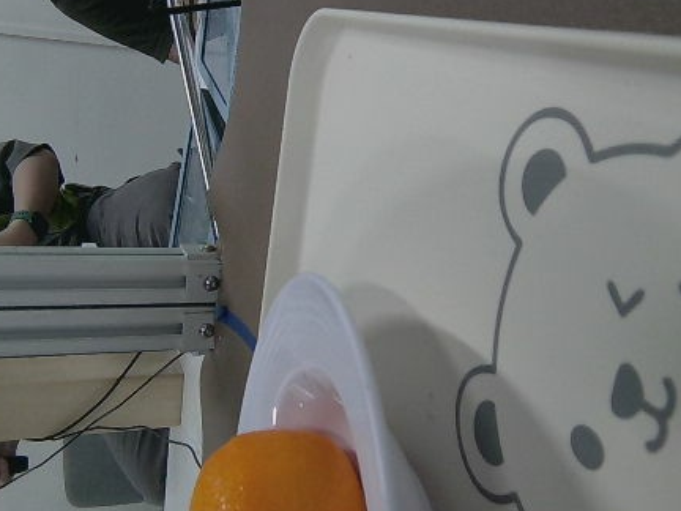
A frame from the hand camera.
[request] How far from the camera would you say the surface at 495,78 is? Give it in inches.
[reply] 7.8 inches from the camera.
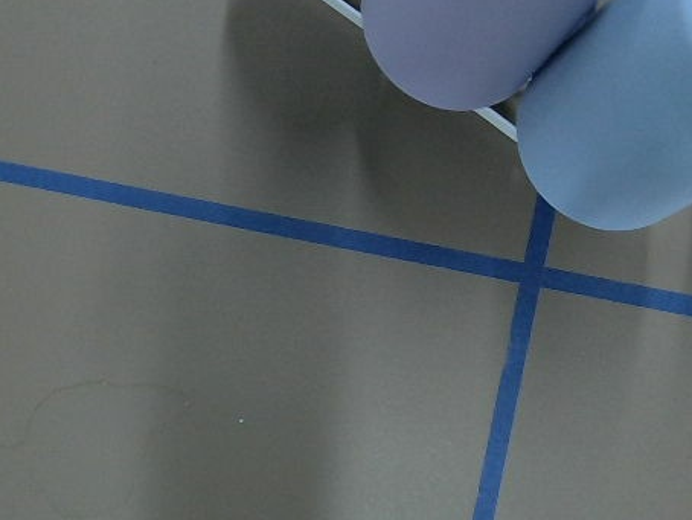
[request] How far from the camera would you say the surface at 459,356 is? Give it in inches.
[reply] 13.2 inches from the camera.
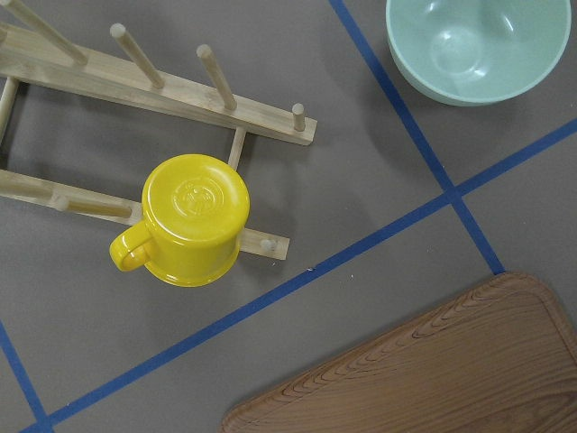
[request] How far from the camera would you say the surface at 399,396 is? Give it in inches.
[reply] 13.0 inches from the camera.
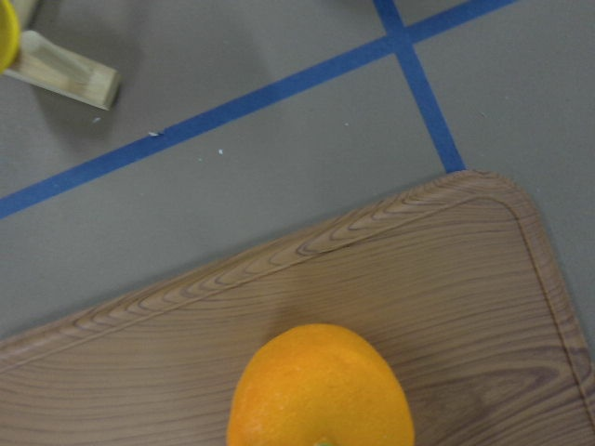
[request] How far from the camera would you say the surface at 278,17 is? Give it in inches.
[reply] 8.9 inches from the camera.
